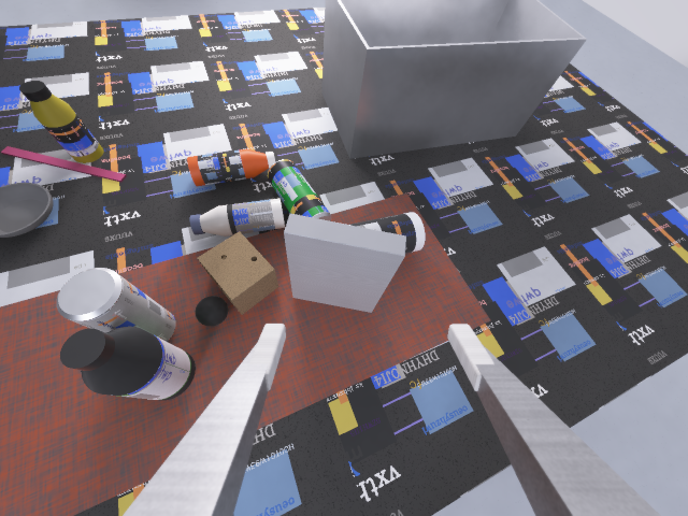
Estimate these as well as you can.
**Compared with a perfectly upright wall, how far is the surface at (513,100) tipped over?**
0°

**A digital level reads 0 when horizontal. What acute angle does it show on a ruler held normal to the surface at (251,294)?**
1°

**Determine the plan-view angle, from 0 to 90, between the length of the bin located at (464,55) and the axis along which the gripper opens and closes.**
17°

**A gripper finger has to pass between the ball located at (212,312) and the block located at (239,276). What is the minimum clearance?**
0.6 cm

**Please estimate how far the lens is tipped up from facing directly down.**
29°

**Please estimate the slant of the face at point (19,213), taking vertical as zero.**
90°

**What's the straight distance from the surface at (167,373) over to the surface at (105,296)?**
9.6 cm

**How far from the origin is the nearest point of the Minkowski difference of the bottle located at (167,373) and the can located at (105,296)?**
0.7 cm

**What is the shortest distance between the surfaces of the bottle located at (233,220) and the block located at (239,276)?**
2.5 cm

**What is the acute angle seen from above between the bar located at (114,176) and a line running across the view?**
12°

